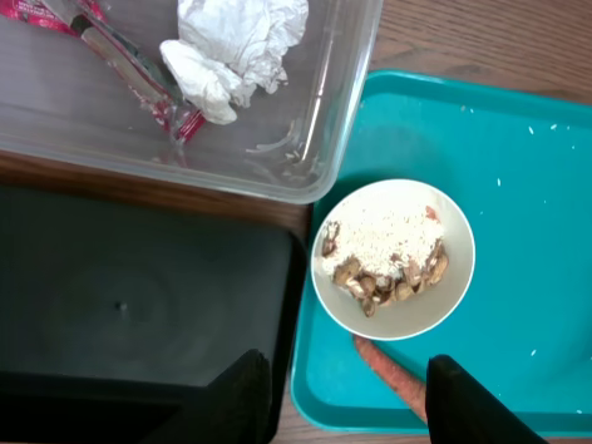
Which side of the image centre has room free of the red wrapper near <137, 63>, left or right? right
Which way do you tap the red wrapper near <137, 63>, right or left in this view, to open the gap between it and the crumpled tissue near <230, 52>? left
